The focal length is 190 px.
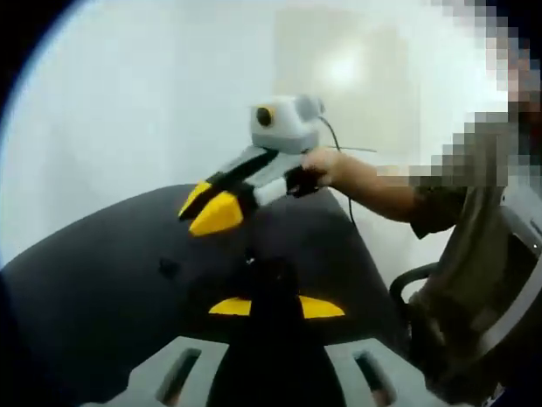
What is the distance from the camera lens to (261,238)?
0.246 meters

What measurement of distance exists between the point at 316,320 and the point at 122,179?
0.733 m

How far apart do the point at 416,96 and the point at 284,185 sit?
816 millimetres

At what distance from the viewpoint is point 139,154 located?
1.925ft

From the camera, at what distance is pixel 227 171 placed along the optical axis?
20.5 centimetres

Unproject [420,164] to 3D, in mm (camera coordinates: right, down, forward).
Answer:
(638, -174, 588)

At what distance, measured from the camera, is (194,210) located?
0.573 ft

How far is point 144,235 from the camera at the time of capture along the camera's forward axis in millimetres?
248

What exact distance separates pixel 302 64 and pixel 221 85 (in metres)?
0.346

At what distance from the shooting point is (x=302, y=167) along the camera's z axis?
0.188 m

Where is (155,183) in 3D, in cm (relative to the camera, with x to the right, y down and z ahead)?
(-51.1, -9.3, 69.9)

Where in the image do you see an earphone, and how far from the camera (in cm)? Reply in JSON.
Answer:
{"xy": [170, 267], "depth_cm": 17.1}

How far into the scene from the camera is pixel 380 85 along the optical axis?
534mm

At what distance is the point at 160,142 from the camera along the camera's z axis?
0.702 meters

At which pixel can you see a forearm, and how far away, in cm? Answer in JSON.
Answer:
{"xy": [377, 191], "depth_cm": 25.7}

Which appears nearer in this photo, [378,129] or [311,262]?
[311,262]

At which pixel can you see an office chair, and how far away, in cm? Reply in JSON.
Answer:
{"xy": [405, 282], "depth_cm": 35.4}

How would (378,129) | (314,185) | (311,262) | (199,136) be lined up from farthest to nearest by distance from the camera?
(199,136) → (378,129) → (314,185) → (311,262)

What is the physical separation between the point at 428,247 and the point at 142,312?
1.055 metres

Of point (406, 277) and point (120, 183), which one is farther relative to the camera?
point (120, 183)

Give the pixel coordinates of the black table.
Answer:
(88, 293)
